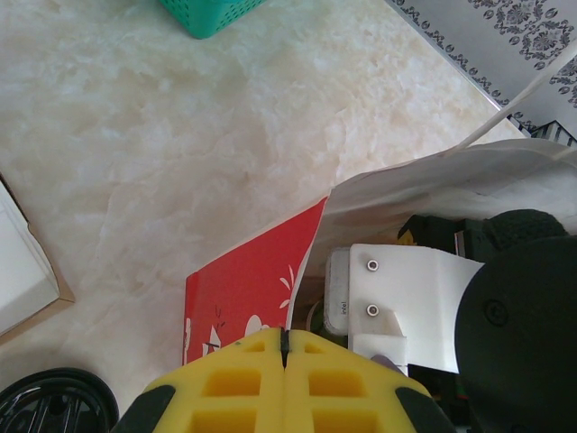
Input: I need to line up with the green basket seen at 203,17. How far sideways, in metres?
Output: left: 0.084 metres
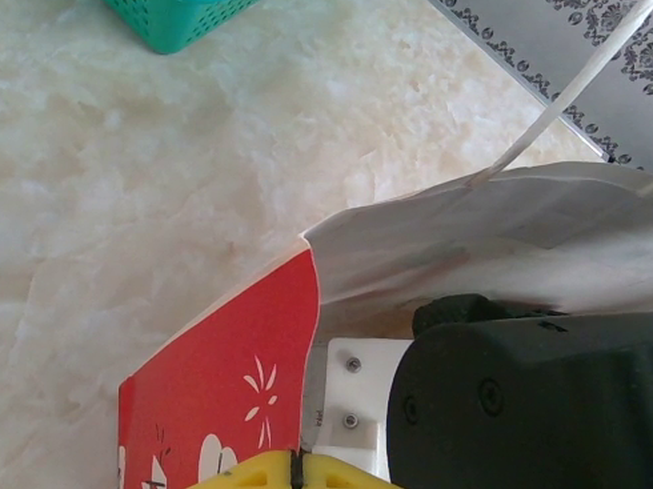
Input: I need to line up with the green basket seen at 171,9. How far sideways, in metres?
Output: left: 0.086 metres
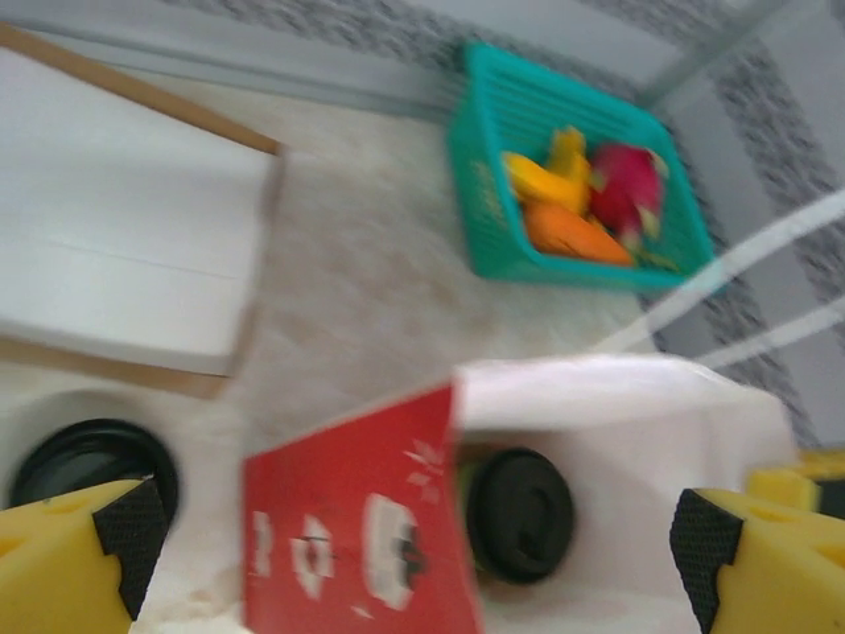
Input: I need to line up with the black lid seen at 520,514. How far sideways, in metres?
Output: right: 0.066 metres
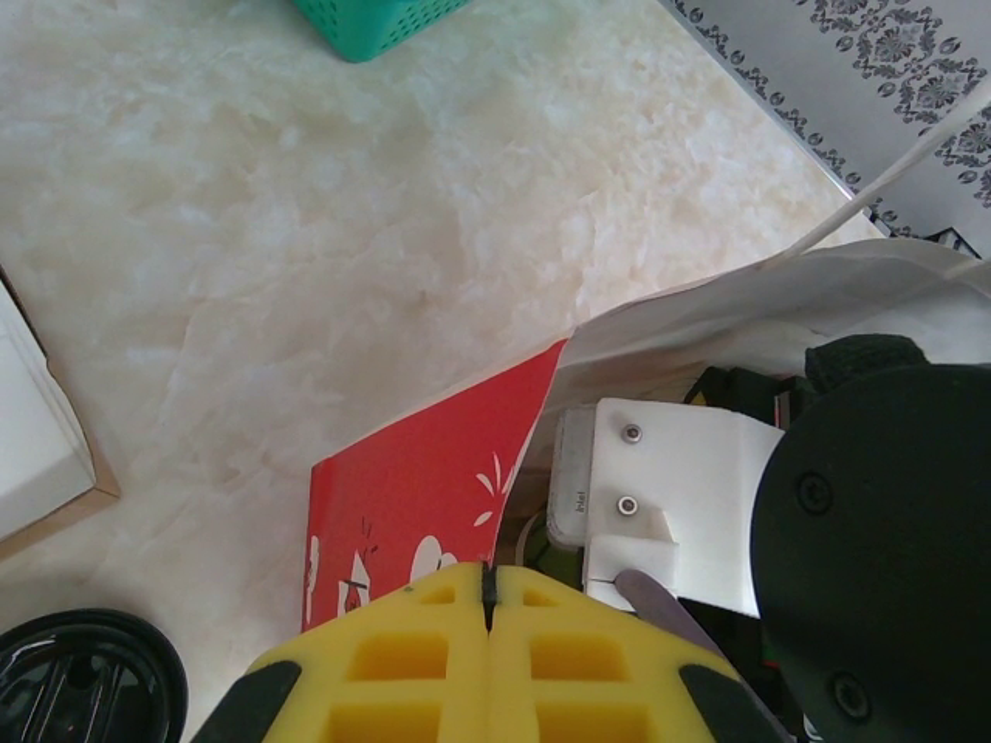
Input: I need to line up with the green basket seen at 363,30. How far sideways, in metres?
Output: left: 0.078 metres
